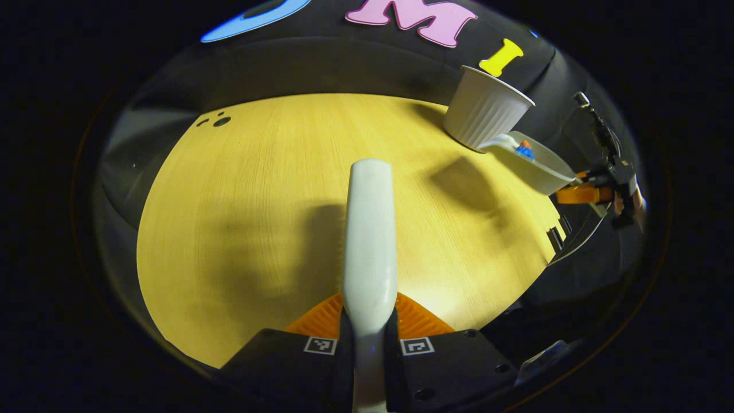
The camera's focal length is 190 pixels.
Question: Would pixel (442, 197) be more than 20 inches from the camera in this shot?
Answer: No

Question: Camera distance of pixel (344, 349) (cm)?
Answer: 6.4 centimeters

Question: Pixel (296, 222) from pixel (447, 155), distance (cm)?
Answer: 37.0 centimeters

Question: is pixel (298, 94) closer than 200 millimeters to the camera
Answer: No

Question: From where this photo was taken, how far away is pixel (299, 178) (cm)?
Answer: 27.6 centimeters

